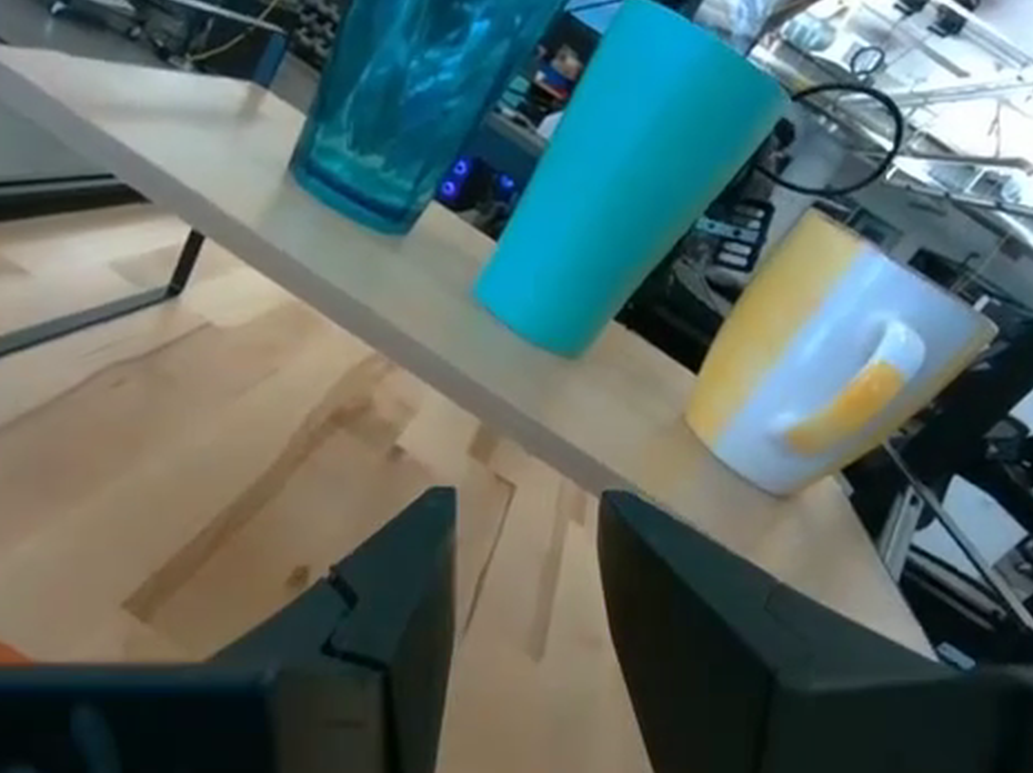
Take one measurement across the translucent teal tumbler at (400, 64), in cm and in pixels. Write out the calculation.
Actual span ≈ 6.7 cm
Edges: (341, 26), (481, 116)
Apparent span = √((481 - 341)² + (116 - 26)²) = 166 px
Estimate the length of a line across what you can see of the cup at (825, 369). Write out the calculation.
Actual span ≈ 8.1 cm
Edges: (736, 306), (901, 423)
Apparent span = √((901 - 736)² + (423 - 306)²) = 202 px
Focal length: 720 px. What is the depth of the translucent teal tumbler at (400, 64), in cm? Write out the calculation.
Distance from the camera = focal length · actual span / apparent span = 720 · 6.7 / 166 = 29.1 cm
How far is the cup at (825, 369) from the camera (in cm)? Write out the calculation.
Distance from the camera = focal length · actual span / apparent span = 720 · 8.1 / 202 = 28.9 cm
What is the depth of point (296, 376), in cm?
49.7
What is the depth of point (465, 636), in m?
0.371
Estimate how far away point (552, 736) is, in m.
0.338
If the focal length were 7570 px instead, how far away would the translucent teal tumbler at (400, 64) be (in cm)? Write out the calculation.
Distance from the camera = focal length · actual span / apparent span = 7570 · 6.7 / 166 = 305.5 cm
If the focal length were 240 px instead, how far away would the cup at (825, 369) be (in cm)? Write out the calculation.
Distance from the camera = focal length · actual span / apparent span = 240 · 8.1 / 202 = 9.6 cm
